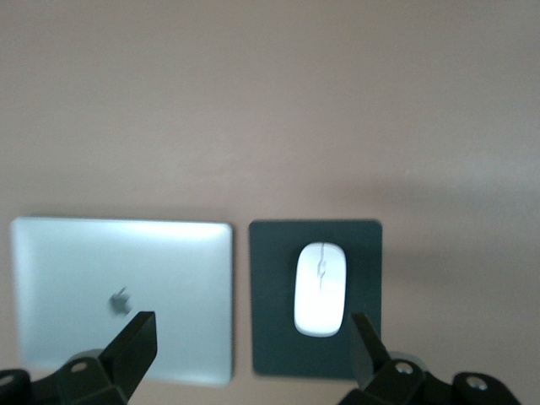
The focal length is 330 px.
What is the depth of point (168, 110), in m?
0.409
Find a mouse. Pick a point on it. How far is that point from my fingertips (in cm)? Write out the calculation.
Where the fingertips would meet: at (252, 329), depth ≈ 16.4 cm
Mouse: at (321, 267), depth ≈ 39.6 cm
Ahead = object depth - fingertip depth = 39.6 - 16.4 = 23.2 cm
Right of the fingertips ≈ 7.0 cm
Down from the fingertips ≈ 1.2 cm
Distance = sqrt(ahead^2 + right^2 + down^2) = sqrt(23.2^2 + 7.0^2 + 1.2^2) = 24.3 cm
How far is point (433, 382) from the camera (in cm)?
10.5
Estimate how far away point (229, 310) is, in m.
0.415
